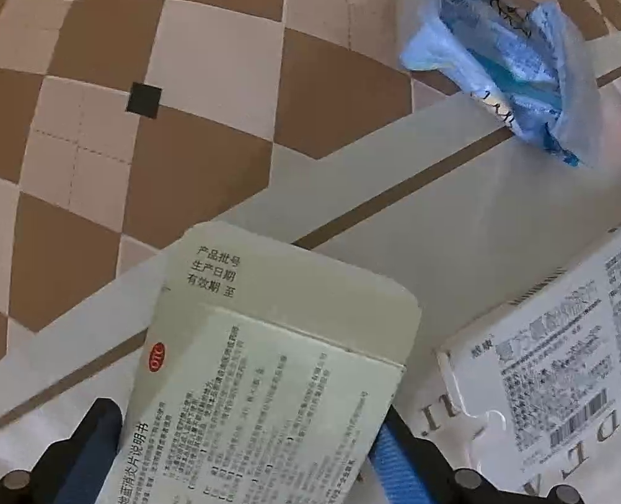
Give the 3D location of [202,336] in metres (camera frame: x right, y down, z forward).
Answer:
(-0.031, 0.024, 0.104)

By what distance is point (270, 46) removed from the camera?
0.128 m

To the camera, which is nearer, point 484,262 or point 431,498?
point 431,498

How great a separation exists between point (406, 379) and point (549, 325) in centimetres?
6.3

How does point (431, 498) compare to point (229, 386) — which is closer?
point (431, 498)

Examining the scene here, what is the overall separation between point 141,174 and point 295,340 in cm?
7.8

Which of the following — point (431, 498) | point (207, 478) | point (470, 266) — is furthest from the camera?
point (470, 266)

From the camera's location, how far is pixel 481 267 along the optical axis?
0.125m

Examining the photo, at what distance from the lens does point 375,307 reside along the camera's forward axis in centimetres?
11.0

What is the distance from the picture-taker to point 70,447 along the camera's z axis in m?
0.075

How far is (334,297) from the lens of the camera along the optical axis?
0.359ft

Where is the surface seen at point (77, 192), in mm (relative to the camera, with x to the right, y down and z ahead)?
(-84, -25, 120)

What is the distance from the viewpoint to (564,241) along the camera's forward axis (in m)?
0.133

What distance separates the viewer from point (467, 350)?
0.394ft

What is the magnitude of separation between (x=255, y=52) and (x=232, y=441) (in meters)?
0.135

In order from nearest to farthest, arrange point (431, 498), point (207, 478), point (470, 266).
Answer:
1. point (431, 498)
2. point (207, 478)
3. point (470, 266)

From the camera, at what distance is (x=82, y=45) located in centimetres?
12.3

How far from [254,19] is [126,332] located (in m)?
0.126

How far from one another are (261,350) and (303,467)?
40mm

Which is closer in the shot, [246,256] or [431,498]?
[431,498]

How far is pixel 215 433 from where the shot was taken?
0.103 meters

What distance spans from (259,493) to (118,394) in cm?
5.9

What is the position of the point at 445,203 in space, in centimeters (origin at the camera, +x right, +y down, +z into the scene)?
(4.6, -1.7, 12.4)
